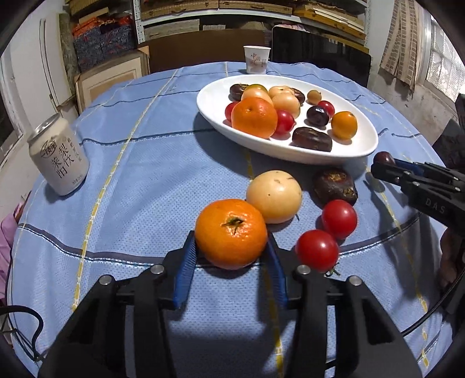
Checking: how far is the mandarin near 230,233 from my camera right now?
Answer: Around 9.4 centimeters.
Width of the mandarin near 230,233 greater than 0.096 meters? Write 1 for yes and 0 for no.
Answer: 0
